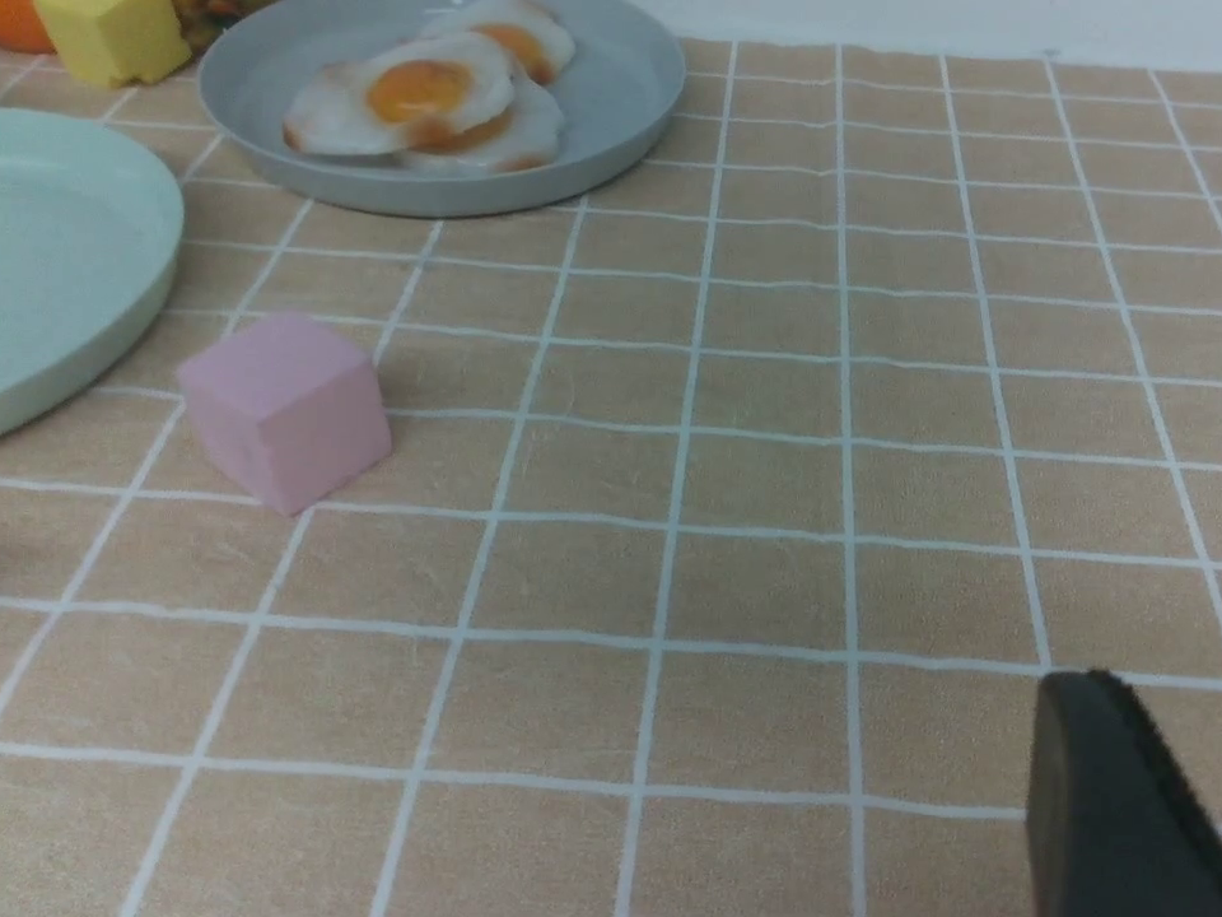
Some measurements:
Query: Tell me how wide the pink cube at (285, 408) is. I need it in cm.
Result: 5.2 cm
